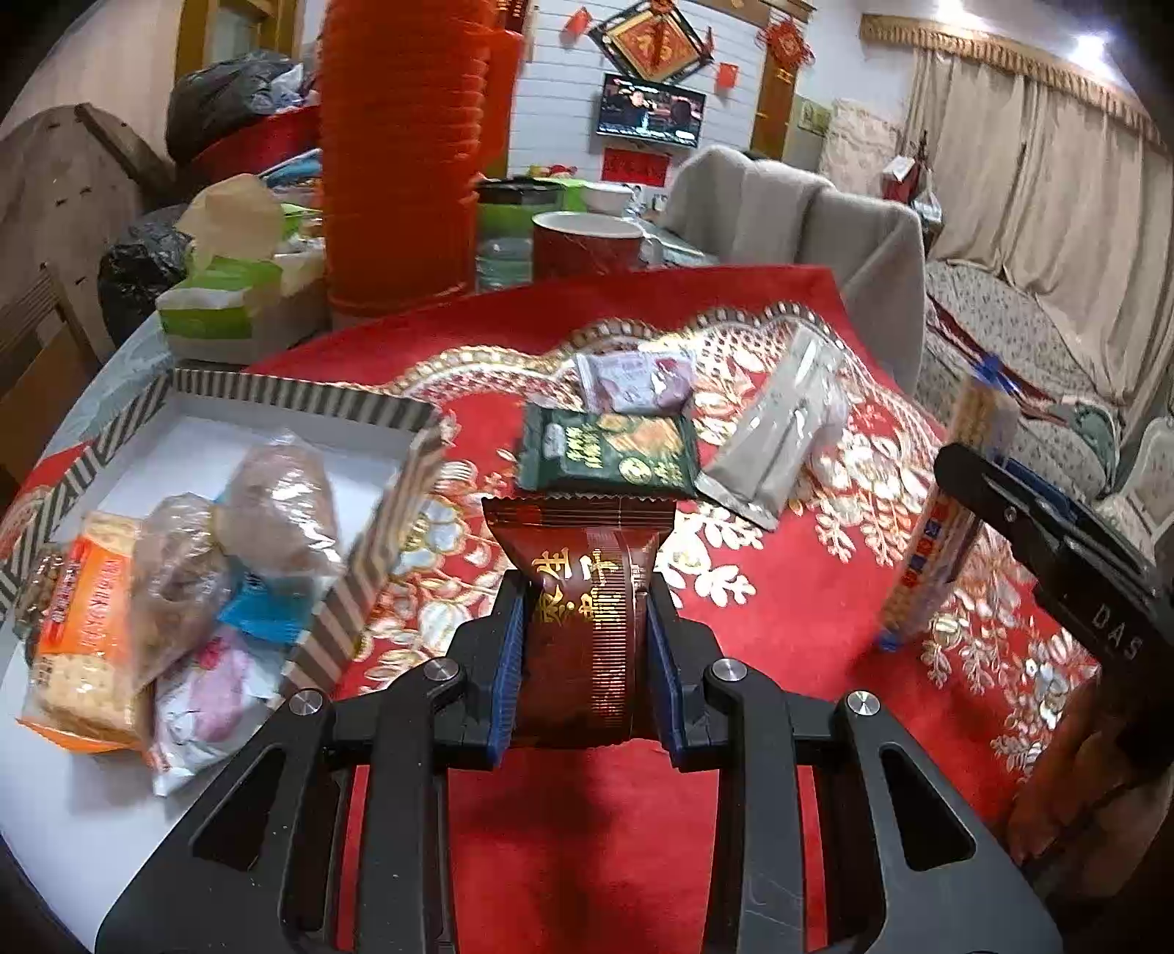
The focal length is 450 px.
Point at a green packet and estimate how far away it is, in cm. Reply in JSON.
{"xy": [610, 448], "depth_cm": 22.5}
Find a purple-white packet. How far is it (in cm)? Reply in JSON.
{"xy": [637, 379], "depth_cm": 25.8}
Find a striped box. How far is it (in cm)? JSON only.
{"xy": [382, 507], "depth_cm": 15.2}
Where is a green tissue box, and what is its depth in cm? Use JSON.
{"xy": [228, 301], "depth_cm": 23.7}
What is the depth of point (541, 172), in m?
2.338
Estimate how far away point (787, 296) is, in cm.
36.8
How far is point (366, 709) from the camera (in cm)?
6.9
